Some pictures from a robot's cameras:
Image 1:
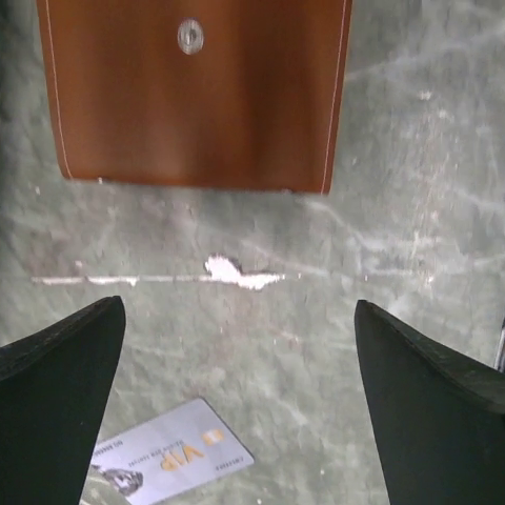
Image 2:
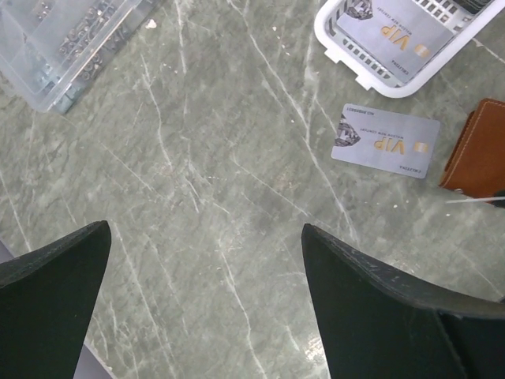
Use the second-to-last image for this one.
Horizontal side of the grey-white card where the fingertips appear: right
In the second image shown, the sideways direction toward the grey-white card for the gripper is right.
